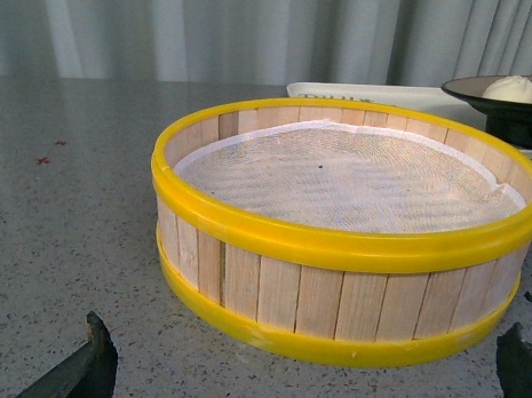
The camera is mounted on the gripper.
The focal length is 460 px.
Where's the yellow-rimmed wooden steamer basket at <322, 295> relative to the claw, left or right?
Right.
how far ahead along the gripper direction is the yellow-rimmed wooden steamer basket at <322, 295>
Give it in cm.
7.6 centimeters.
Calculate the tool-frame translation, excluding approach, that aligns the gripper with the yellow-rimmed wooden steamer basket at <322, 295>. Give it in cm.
1.6 centimeters to the right and 3.9 centimeters down.
